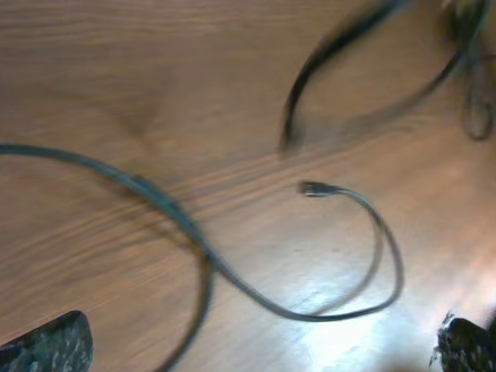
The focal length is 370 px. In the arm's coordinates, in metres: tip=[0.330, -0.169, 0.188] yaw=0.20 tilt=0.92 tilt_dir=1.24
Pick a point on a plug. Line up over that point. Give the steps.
Plug: pixel (310, 188)
Where the gripper would land: (113, 321)
Offset right in the picture ≈ 0.181 m
Offset up in the picture ≈ 0.138 m
Picture right, in the arm's axes = (cos(yaw), sin(yaw)) = (cos(0.20), sin(0.20)) = (0.980, 0.199)
Picture up, in the arm's axes = (-sin(yaw), cos(yaw)) = (-0.199, 0.980)
Move = offset right · picture right + offset up · picture up = 0.181 · (0.980, 0.199) + 0.138 · (-0.199, 0.980) = (0.150, 0.171) m
New position = tip + move = (0.330, -0.169) + (0.150, 0.171) = (0.480, 0.002) m
Length of the move = √(0.150² + 0.171²) = 0.227 m
Lined up before moving (within 0.02 m)? 0.227 ≥ 0.02, so no
